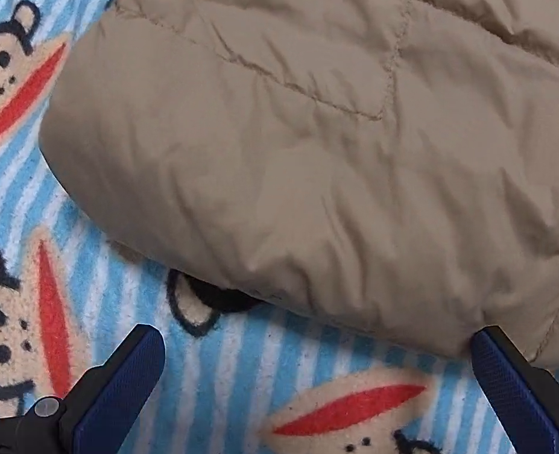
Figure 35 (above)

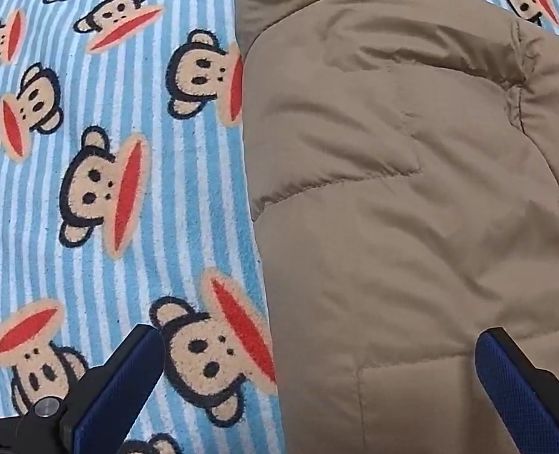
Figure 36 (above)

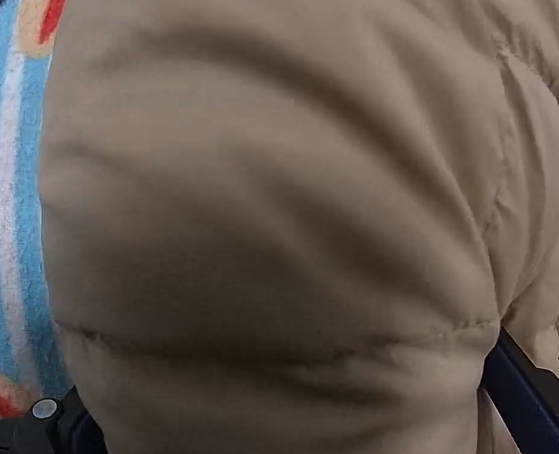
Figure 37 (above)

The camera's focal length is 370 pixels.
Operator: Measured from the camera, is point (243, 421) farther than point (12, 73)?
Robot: no
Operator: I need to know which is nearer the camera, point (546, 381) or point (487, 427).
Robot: point (546, 381)
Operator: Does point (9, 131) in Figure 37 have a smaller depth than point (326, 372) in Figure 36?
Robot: yes
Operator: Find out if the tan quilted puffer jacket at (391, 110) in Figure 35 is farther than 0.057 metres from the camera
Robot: yes
